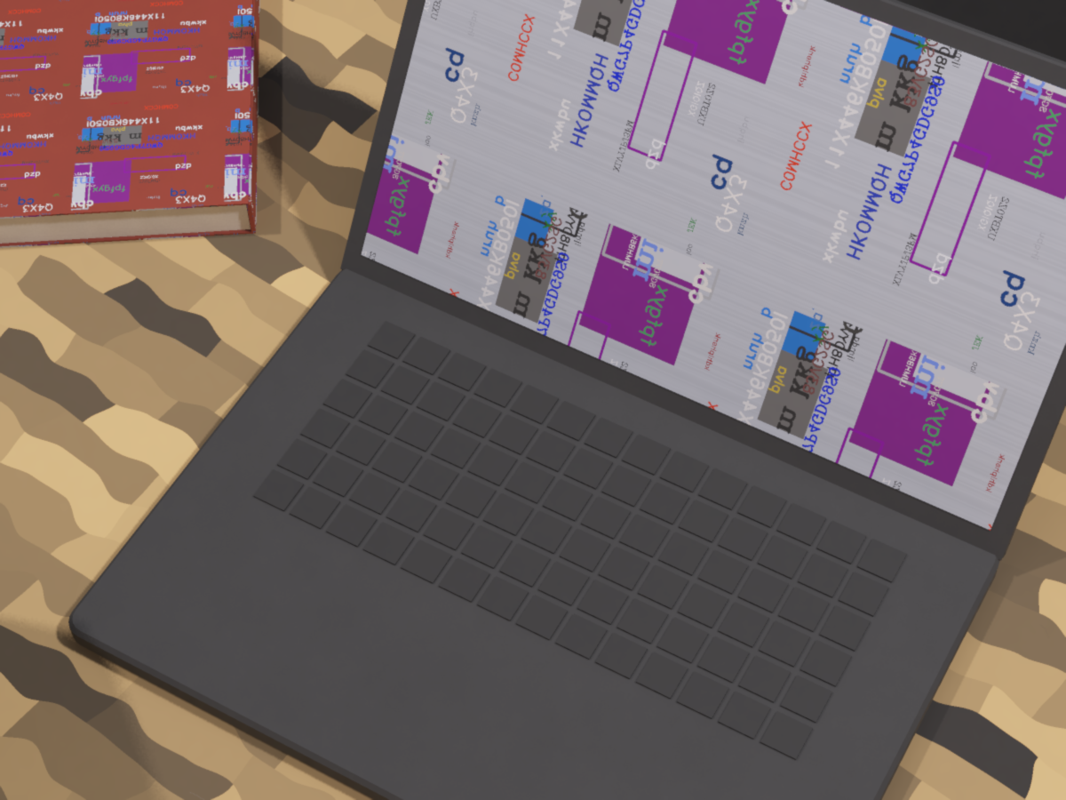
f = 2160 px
What distance separates the laptop at (x=633, y=412) from the camera?
The laptop at (x=633, y=412) lies at roughly 0.975 meters from the camera.

Depth estimate for the spot at (x=385, y=29), please.
Seen from the camera, the spot at (x=385, y=29) lies at a depth of 1.136 meters.

Checking: how far is the spot at (x=729, y=776) from my camera right now?
The spot at (x=729, y=776) sits 0.870 meters from the camera.

From this vantage point, how far off is the spot at (x=609, y=67)?
The depth of the spot at (x=609, y=67) is 0.942 meters.

Which one's further back, the spot at (x=189, y=60) or the spot at (x=667, y=210)?
Of the spot at (x=189, y=60) and the spot at (x=667, y=210), the more remote from the camera is the spot at (x=189, y=60).

How far away from the viewer does the spot at (x=891, y=700) sit?
In this image, the depth of the spot at (x=891, y=700) is roughly 0.888 meters.

What is the distance between the camera and the spot at (x=428, y=289)?
From where the picture was taken, the spot at (x=428, y=289) is about 1.011 meters away.

If you stretched a string from the laptop at (x=633, y=412) straight to the spot at (x=891, y=700), how long would it be?
The real-world distance between the laptop at (x=633, y=412) and the spot at (x=891, y=700) is approximately 0.179 meters.

